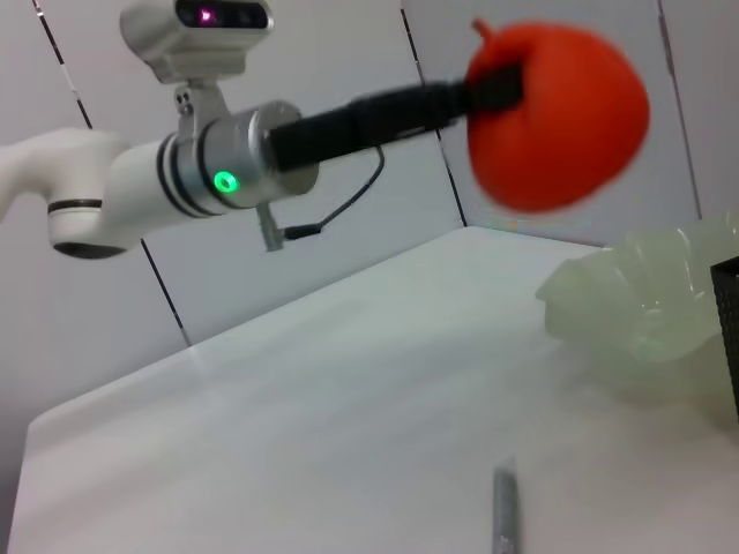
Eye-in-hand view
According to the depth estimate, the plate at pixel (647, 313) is twenty-two inches from the camera.
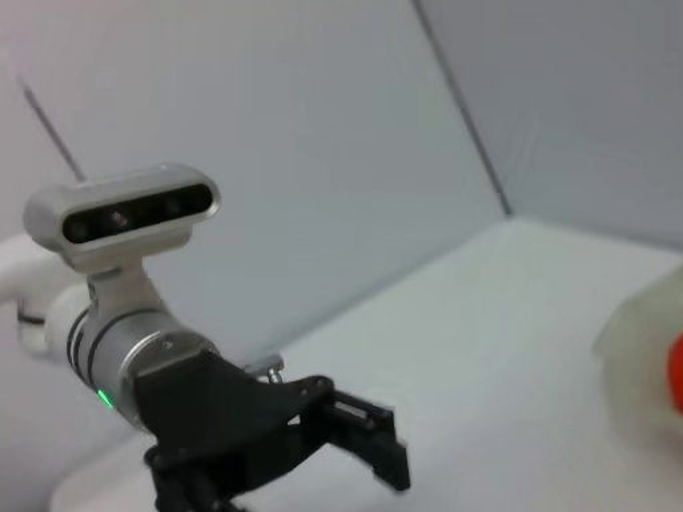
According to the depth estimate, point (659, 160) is twenty-six inches from the camera.
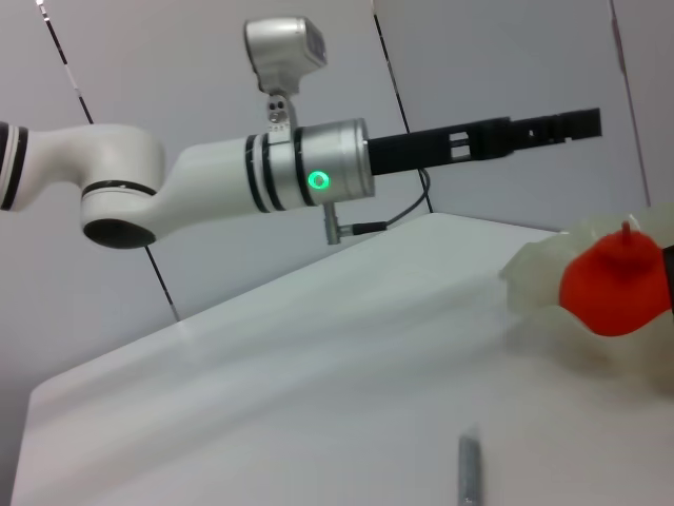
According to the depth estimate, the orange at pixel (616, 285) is eighteen inches from the camera.
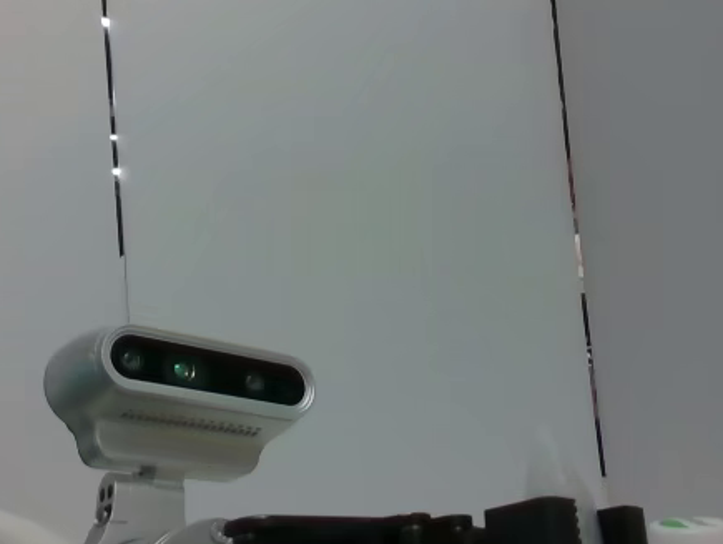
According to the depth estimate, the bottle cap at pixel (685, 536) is sixteen inches from the camera.
